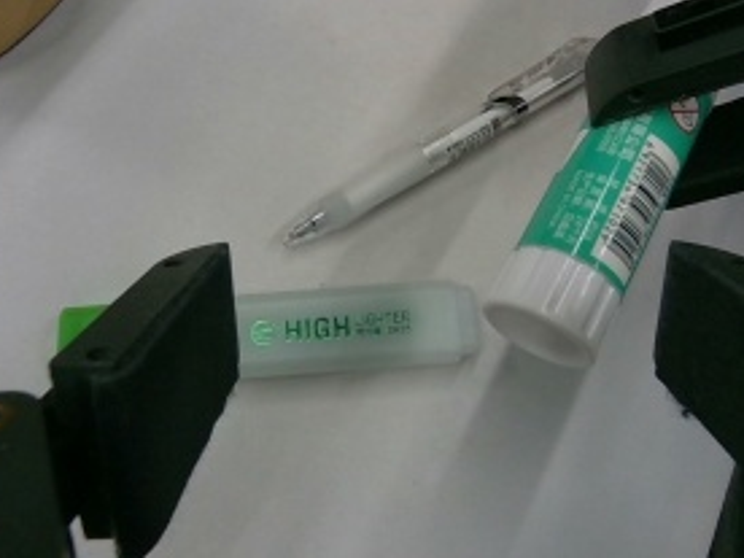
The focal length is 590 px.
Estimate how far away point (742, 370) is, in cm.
7.9
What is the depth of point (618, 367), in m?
0.192
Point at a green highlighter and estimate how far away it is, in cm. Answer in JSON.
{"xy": [349, 332], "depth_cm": 17.1}
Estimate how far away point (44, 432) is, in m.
0.060
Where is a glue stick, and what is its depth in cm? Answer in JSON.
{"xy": [599, 208], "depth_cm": 12.0}
